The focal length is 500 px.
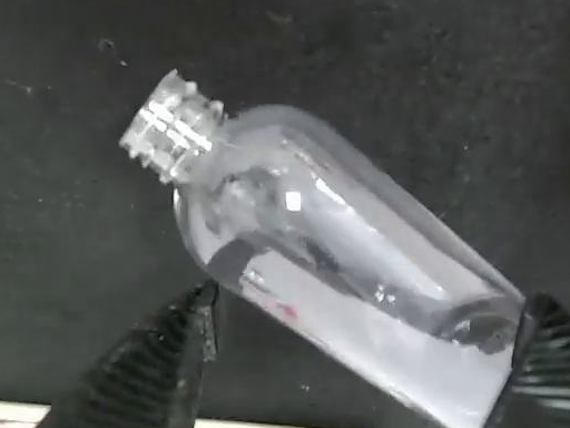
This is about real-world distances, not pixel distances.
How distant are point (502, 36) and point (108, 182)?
0.325 ft

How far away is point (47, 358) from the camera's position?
0.519 feet

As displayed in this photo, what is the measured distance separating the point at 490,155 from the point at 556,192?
0.92 inches

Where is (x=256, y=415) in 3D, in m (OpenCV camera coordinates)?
(-0.010, 0.070, 0.176)

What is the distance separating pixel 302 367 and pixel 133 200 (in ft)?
0.257

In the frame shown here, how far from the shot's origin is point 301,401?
6.87 inches

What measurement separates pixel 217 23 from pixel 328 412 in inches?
5.23

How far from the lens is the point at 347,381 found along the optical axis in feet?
0.553

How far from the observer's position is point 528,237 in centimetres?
15.1

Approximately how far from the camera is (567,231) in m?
0.146

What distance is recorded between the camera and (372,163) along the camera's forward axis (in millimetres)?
133

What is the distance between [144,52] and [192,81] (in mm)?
12

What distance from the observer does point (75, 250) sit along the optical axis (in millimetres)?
135

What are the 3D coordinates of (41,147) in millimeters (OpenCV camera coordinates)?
(-58, -16, 119)

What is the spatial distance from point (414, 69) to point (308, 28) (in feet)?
0.090

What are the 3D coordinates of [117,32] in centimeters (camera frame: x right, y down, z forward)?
(-3.7, -3.9, 10.9)

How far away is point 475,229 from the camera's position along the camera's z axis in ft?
0.482

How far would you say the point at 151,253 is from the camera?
0.452 ft
